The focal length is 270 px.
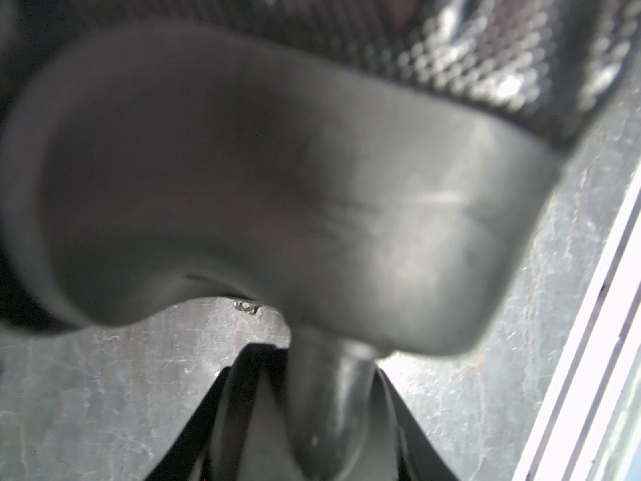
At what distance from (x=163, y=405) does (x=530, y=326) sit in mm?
339

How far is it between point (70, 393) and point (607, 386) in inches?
19.17

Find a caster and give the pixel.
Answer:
(242, 187)

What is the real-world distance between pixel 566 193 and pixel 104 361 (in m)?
0.441

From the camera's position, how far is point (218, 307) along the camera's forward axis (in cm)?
23.7

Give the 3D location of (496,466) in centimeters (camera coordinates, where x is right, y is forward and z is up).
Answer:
(15.8, 26.2, -19.1)

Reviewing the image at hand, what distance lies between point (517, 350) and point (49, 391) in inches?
16.78

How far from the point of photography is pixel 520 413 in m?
0.263

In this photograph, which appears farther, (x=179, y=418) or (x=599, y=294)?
(x=599, y=294)

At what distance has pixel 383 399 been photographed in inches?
2.86

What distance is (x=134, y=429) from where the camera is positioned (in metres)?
0.233

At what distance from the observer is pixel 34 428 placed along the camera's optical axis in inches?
8.87

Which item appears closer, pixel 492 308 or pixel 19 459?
pixel 492 308

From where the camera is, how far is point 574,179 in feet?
0.859

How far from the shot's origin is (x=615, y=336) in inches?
10.56

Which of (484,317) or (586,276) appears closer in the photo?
(484,317)

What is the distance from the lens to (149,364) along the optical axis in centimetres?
23.3

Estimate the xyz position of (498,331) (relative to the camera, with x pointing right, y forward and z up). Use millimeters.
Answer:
(159, 260, -77)
